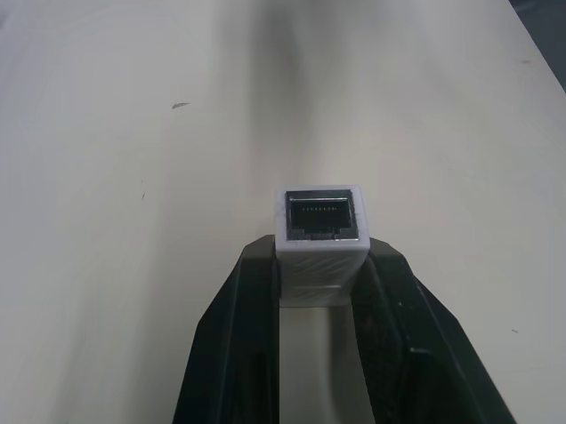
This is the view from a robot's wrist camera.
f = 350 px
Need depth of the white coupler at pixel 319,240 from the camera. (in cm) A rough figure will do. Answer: Depth: 8 cm.
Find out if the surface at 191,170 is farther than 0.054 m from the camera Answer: yes
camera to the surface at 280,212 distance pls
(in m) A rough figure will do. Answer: Roughly 0.08 m from the viewpoint.
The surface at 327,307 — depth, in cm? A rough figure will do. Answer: Approximately 10 cm.
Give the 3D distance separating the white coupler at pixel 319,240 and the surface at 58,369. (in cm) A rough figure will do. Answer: Roughly 8 cm in a straight line.
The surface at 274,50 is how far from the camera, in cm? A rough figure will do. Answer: I'd say 17 cm.
